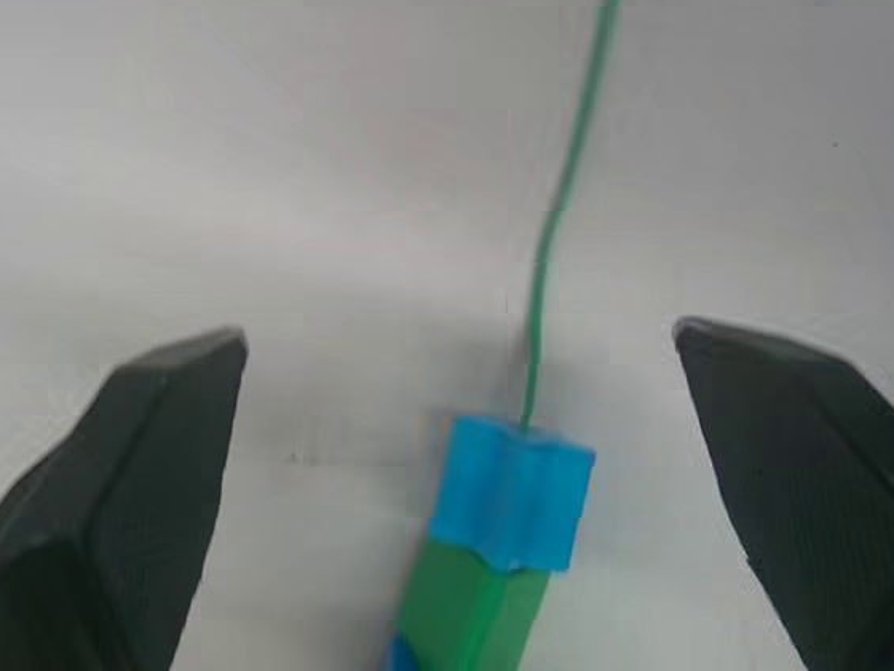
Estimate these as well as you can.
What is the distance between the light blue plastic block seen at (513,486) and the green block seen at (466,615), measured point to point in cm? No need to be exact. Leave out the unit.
3
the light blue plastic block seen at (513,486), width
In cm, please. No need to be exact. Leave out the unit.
3
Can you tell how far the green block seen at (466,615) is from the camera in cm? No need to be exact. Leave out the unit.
13
